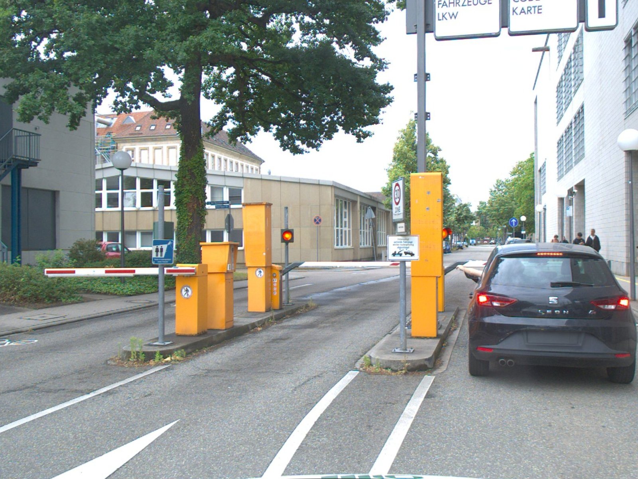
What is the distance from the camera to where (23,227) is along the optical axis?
24.5 meters

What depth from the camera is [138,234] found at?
139 feet

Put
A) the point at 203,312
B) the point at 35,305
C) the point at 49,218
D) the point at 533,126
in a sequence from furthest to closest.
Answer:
the point at 533,126 > the point at 49,218 > the point at 35,305 > the point at 203,312

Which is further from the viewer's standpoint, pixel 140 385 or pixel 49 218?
pixel 49 218

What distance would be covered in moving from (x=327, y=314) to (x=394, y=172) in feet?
117

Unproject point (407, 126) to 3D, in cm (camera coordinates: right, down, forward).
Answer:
(735, -893, 5307)

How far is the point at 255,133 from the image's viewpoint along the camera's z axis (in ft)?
89.6

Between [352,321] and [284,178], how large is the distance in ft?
91.9

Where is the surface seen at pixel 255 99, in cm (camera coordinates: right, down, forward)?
(-291, -611, 2949)

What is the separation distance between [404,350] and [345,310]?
668cm

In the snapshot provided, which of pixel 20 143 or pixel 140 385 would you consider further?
pixel 20 143

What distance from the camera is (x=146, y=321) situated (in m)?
13.0

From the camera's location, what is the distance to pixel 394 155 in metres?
51.6

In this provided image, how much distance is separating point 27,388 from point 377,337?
4.94m

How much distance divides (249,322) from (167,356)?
288 cm

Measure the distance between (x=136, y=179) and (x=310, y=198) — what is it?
1183 centimetres

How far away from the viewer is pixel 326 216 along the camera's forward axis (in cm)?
3898

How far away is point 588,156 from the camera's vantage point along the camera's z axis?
34.4 m

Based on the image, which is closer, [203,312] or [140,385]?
[140,385]

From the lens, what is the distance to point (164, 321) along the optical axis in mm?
12890

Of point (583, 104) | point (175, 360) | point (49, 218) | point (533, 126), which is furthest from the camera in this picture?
point (533, 126)

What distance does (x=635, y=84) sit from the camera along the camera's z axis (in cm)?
2350

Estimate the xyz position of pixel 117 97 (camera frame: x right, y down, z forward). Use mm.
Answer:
(-6363, -4266, 20536)
